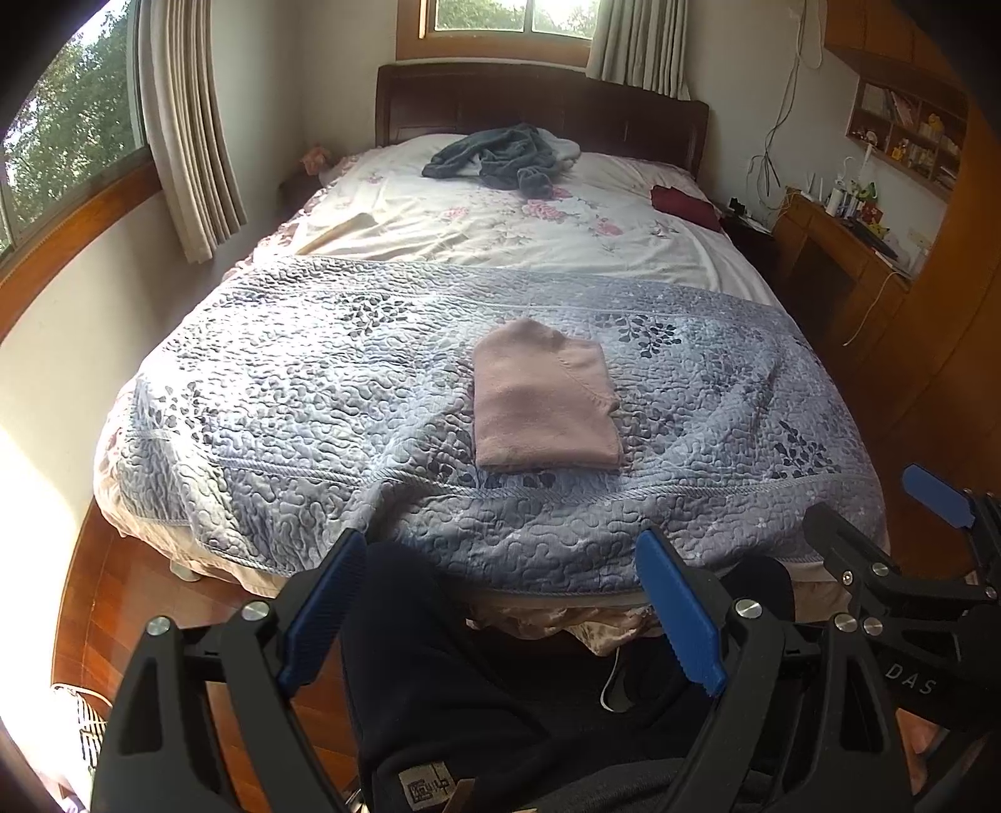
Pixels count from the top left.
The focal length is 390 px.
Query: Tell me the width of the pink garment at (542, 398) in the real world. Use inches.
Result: Somewhere near 9.0 inches.
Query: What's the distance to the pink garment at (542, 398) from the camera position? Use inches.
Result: 23.1 inches from the camera.
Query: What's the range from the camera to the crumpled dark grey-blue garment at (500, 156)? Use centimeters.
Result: It's roughly 133.8 centimeters from the lens.
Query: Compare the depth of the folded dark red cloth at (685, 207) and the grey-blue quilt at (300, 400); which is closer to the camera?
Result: the grey-blue quilt
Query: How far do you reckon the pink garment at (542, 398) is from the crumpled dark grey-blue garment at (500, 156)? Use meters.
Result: Close to 1.329 meters.
